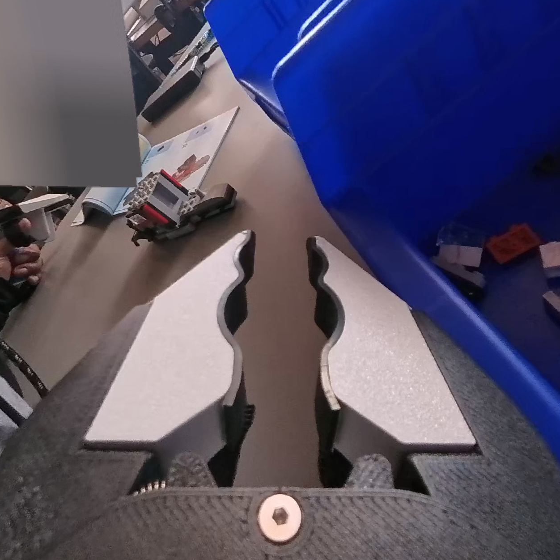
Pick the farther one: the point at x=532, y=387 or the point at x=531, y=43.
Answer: The point at x=531, y=43.
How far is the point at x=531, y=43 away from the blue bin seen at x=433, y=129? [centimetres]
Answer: Approximately 4.2cm.
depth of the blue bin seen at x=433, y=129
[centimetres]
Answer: Approximately 13.9cm.
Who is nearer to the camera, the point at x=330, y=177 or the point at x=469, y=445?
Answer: The point at x=469, y=445.
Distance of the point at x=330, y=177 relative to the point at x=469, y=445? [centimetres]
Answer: Approximately 10.6cm.
